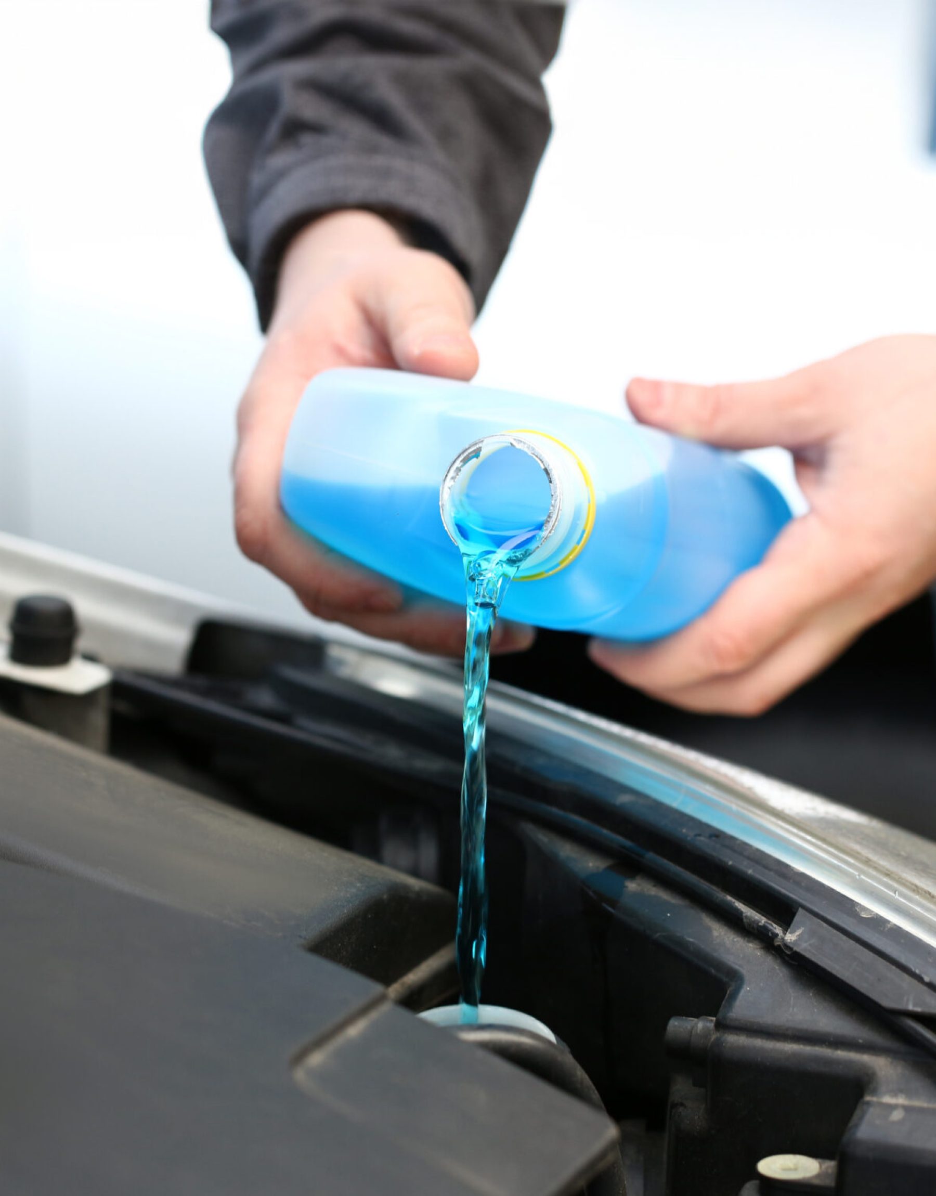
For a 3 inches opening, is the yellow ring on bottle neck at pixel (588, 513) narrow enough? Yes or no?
Yes.

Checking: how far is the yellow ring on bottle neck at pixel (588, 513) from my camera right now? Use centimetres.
58.0 centimetres.

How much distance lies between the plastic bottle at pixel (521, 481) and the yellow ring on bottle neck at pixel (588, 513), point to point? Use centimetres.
3.8 centimetres.

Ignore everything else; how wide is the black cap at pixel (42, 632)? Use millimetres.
28 millimetres.

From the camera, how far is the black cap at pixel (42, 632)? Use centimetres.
70.9 centimetres.

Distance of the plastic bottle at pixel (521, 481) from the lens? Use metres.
0.608 metres.

